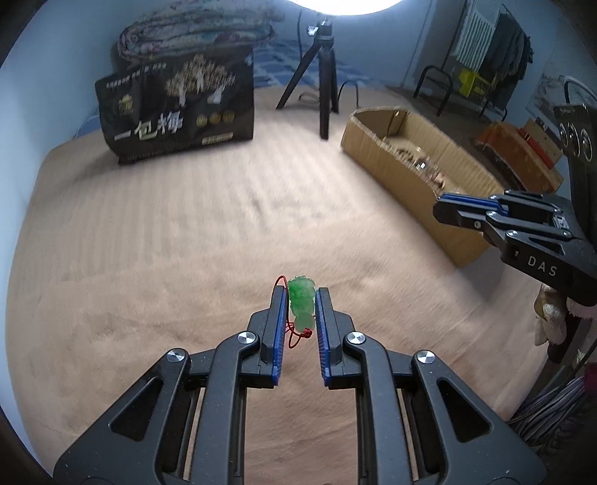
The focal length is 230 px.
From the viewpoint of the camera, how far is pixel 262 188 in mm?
268

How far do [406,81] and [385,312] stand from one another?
2284 mm

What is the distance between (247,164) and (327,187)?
4.30 inches

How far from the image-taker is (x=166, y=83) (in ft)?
0.70

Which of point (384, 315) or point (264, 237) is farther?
point (264, 237)

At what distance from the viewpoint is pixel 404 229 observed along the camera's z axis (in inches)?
10.20

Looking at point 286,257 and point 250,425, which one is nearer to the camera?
point 250,425

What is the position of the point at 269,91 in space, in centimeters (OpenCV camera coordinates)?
(-6.8, -32.2, 44.0)

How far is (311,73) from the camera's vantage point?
1.969 feet

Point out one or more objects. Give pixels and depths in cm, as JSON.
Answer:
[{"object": "black printed bag", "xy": [179, 111], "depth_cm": 25.1}, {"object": "tan blanket", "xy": [186, 231], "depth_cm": 22.1}, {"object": "green jade pendant", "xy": [303, 304], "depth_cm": 11.6}, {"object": "cardboard box", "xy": [421, 186], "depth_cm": 23.3}, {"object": "black tripod", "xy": [322, 86], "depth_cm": 30.9}]

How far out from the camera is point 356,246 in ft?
0.78

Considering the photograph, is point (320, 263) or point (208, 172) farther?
point (208, 172)

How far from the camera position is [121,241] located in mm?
200

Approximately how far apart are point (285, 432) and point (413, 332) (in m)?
0.15

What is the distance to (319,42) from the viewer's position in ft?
0.86

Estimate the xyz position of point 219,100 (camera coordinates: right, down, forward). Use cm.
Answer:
(-10.8, -18.3, 26.0)

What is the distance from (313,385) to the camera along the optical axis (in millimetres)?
158

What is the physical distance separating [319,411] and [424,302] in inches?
5.86
